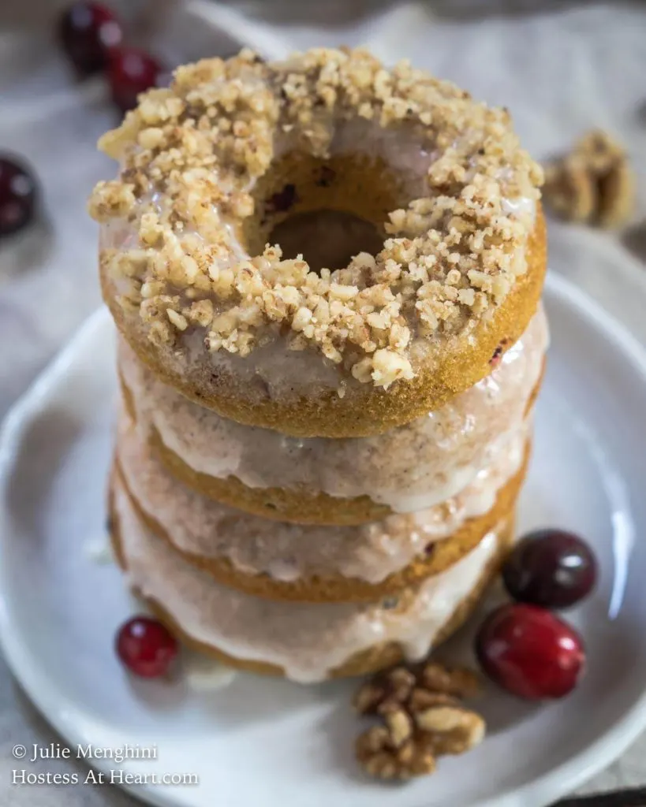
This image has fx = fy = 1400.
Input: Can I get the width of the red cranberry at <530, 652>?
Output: 1.7 cm.
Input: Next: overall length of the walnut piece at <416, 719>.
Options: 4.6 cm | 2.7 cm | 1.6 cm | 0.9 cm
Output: 2.7 cm
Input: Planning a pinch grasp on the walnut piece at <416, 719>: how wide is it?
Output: 1.9 cm.
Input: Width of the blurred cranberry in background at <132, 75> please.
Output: 1.5 cm.
